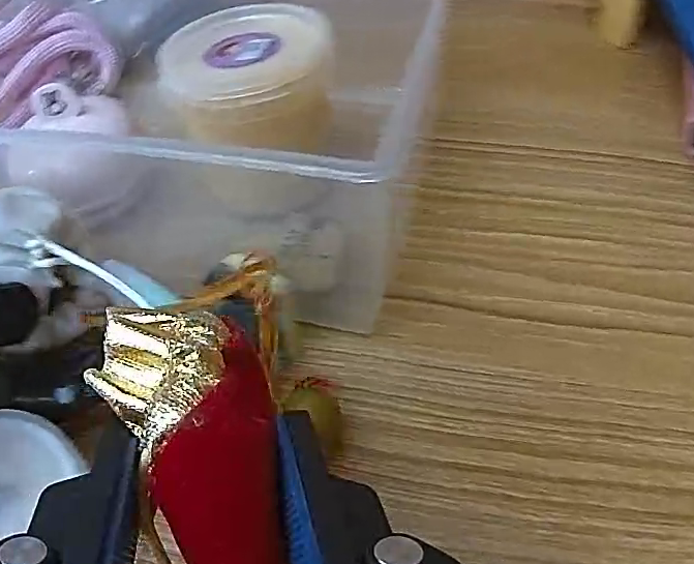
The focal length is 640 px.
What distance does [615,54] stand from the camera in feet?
1.103

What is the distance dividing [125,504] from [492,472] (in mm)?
123

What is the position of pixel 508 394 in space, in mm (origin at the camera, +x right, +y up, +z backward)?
(52, -35, -198)

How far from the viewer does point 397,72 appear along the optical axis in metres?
0.307

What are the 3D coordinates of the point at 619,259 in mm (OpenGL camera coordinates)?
(107, 8, -232)

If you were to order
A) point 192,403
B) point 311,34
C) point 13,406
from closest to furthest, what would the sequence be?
point 192,403 < point 13,406 < point 311,34

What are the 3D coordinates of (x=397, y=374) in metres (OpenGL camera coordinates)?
(0.017, -0.029, -0.205)

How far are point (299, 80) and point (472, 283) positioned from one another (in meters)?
0.093

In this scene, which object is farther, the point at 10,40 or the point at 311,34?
the point at 10,40

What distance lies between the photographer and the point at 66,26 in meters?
0.306

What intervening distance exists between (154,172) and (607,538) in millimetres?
171

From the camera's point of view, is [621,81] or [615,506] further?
[621,81]

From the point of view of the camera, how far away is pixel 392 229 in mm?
189

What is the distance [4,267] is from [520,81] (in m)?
0.266

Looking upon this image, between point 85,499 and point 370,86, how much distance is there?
0.896 ft

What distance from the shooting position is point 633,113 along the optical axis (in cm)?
29.5

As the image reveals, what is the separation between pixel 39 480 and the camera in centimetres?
15.1

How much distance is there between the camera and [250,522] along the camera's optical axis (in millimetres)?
97

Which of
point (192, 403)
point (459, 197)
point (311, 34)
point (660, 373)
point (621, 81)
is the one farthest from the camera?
point (621, 81)

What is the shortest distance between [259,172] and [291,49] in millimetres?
74

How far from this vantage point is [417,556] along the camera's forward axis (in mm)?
78

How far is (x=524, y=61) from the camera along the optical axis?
0.334 m
